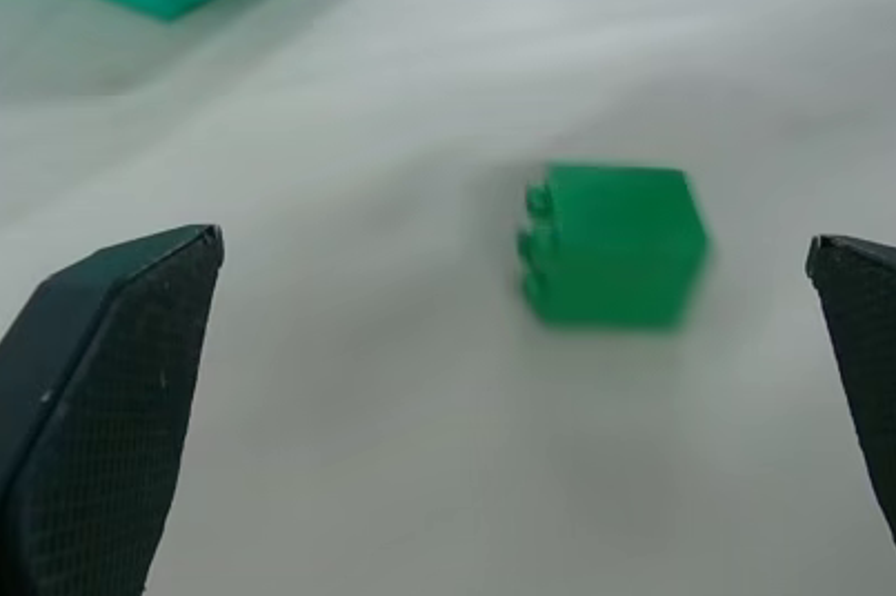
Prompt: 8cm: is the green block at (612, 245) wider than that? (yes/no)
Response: no

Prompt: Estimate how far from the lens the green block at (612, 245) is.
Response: The depth is 20.5cm.

